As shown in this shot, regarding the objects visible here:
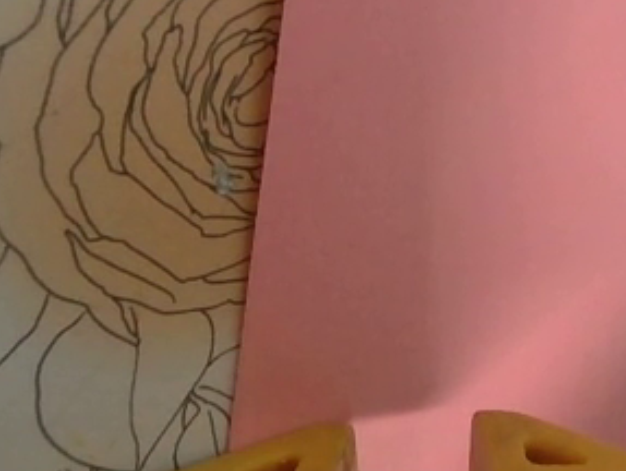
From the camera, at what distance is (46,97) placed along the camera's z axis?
6.1 cm

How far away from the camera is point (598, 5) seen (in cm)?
8.6

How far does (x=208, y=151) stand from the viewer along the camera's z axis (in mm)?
70

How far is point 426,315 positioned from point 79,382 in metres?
0.037

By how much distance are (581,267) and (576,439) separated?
29mm

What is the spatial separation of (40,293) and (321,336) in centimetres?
2.9

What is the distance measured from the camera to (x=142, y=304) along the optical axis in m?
0.073

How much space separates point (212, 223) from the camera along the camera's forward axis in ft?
0.241

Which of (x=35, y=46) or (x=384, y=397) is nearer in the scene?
(x=35, y=46)

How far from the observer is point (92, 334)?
72 mm

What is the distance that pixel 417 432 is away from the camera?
102mm

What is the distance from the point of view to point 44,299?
0.068 meters

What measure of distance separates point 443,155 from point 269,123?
2.0 cm

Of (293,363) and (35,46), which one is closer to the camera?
(35,46)

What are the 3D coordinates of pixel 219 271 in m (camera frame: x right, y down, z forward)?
(-0.008, 0.003, 0.076)

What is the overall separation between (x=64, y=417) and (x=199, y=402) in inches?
0.49

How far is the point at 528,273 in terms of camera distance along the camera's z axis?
0.327 ft

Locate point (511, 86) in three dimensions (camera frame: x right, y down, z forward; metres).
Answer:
(0.020, -0.015, 0.084)

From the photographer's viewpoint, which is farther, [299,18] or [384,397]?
[384,397]

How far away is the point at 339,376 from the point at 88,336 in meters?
0.028

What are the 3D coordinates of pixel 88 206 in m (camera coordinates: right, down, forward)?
(-0.017, -0.002, 0.066)
